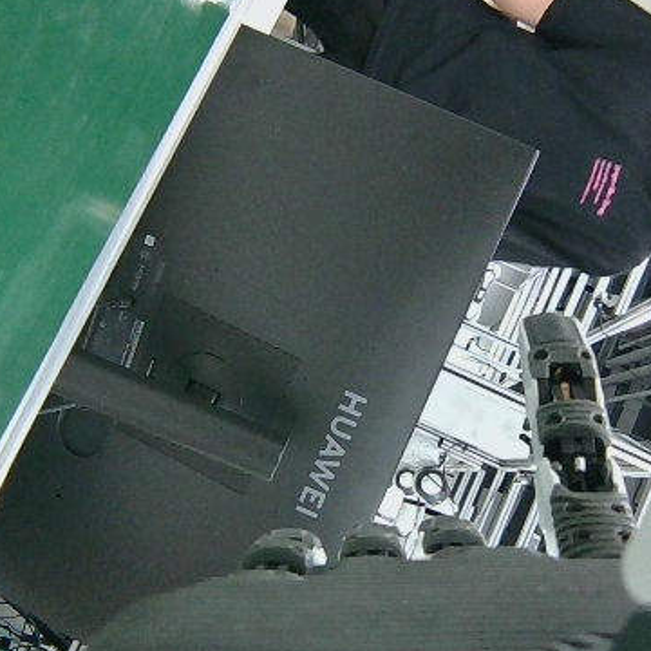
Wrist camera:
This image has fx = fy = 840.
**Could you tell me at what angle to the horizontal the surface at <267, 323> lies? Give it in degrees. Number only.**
78

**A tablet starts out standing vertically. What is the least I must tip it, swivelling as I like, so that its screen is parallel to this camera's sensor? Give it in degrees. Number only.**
1

